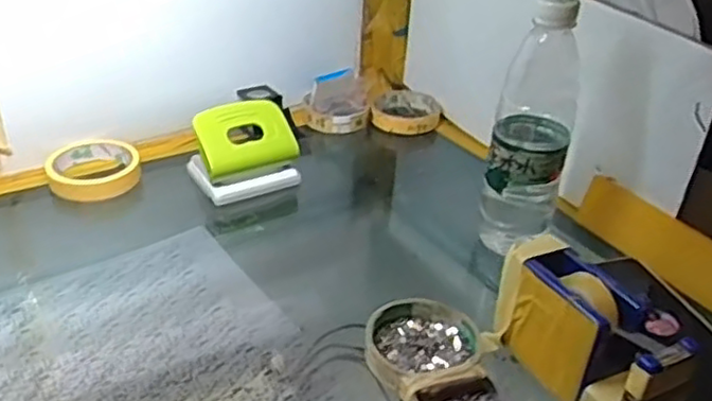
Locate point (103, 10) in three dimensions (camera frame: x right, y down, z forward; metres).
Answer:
(-0.327, -0.246, 0.902)

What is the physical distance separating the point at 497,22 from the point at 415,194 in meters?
0.293

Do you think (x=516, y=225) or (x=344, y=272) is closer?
(x=516, y=225)

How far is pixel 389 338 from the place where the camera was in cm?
54.6

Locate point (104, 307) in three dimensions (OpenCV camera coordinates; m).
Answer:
(-0.207, 0.088, 0.571)

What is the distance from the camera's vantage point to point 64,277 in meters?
0.608

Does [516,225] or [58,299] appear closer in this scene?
[58,299]

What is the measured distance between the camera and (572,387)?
0.497 m

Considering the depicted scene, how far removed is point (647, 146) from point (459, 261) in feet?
1.264

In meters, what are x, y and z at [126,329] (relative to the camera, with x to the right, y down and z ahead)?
(-0.181, 0.101, 0.548)

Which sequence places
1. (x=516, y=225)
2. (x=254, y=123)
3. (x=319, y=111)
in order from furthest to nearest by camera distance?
(x=319, y=111) > (x=254, y=123) > (x=516, y=225)

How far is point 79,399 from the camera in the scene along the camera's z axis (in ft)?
1.586

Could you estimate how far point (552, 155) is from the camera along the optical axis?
1.986 feet

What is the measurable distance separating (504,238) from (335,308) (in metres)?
0.514

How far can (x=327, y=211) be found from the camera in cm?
110.1

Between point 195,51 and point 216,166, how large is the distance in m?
0.297

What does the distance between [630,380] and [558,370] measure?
6.4cm

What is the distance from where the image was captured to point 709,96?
23.17 inches

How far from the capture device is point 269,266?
1099 millimetres

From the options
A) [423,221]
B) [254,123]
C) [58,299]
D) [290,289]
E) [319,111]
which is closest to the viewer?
[58,299]

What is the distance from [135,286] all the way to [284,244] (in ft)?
1.689

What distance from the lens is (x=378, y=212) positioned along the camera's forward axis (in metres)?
1.088

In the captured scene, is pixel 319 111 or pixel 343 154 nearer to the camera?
pixel 319 111
